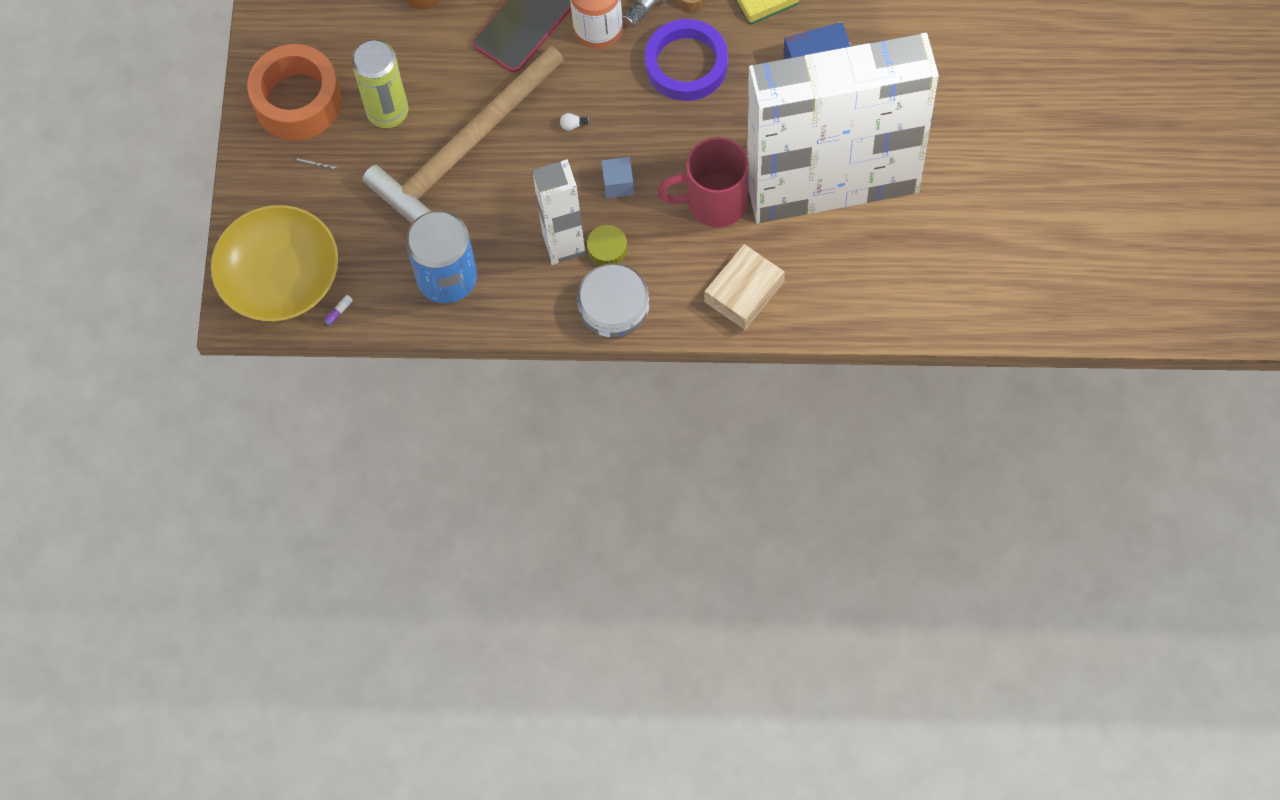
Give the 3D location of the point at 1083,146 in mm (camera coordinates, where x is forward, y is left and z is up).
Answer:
(2963, -544, 311)

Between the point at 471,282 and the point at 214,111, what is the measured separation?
110.4cm

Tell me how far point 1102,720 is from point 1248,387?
566 mm

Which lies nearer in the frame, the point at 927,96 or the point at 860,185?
the point at 927,96

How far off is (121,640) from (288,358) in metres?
0.49

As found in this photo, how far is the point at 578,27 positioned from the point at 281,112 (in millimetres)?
382

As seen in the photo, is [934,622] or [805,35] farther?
[934,622]

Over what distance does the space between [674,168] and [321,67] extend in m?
0.45

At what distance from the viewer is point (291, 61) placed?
3.01m

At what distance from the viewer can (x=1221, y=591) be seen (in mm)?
3493

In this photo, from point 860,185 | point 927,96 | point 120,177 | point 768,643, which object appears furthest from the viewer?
point 120,177

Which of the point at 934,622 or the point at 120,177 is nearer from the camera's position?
the point at 934,622

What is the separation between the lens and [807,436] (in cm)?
360.4

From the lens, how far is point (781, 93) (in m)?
2.68

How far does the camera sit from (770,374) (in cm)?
364.3

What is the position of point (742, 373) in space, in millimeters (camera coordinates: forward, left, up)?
(3645, -155, 40)

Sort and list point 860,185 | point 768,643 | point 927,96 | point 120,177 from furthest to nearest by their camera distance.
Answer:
point 120,177 → point 768,643 → point 860,185 → point 927,96

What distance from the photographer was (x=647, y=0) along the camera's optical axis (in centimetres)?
303.2

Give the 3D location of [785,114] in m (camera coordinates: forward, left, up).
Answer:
(2.694, -0.162, 0.318)

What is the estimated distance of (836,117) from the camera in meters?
2.72

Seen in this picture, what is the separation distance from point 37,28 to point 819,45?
1541 mm

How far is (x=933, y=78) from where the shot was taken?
268.2cm

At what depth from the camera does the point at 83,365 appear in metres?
3.69
